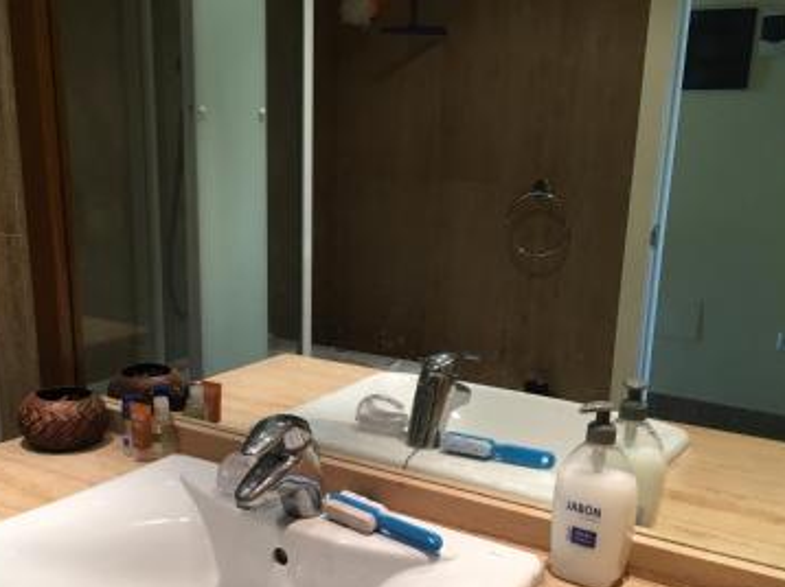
The breadth of the small wooden jar at 62,419 is about 0.11 metres.
The physical length of the soap dispenser bottle at 593,507 comes to roughly 0.18 metres.
Between the small wooden jar at 62,419 and the soap dispenser bottle at 593,507, the one that lies farther from the camera is the small wooden jar.
The physical width of the soap dispenser bottle at 593,507 comes out to 0.08 metres.
